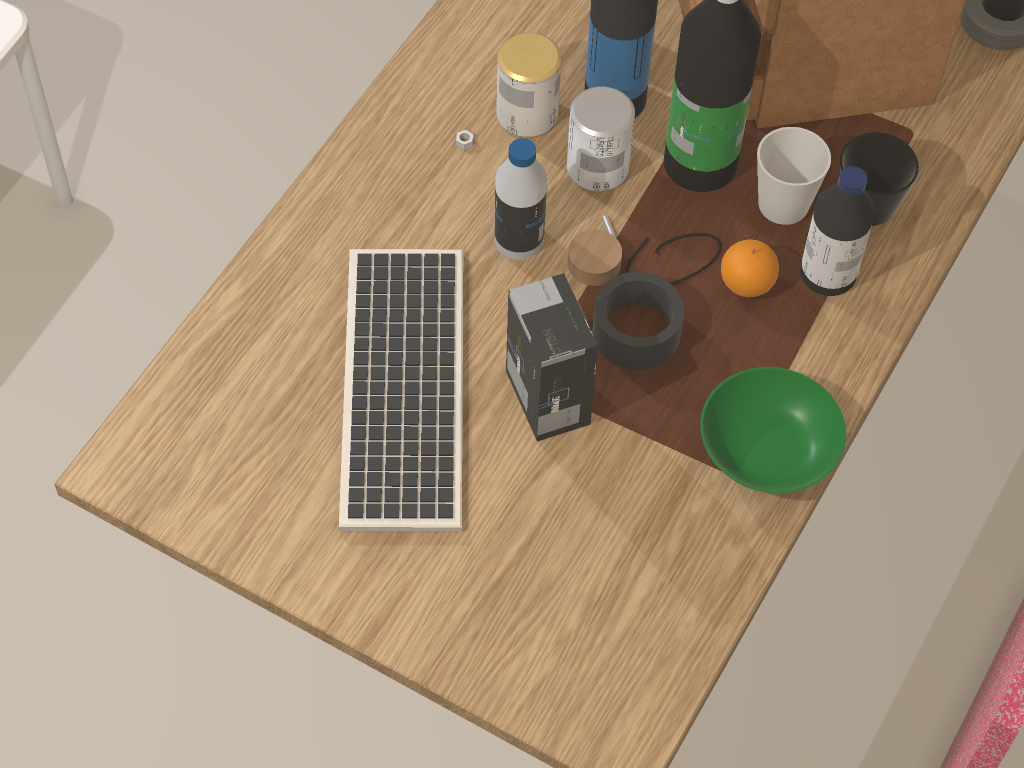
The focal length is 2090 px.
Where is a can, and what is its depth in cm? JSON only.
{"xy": [600, 138], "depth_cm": 236.4}
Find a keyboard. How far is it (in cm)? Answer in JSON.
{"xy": [403, 392], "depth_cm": 228.9}
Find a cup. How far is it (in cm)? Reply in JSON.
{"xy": [882, 169], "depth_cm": 244.1}
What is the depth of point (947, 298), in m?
3.496
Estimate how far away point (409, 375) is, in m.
2.297
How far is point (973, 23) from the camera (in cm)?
256.2
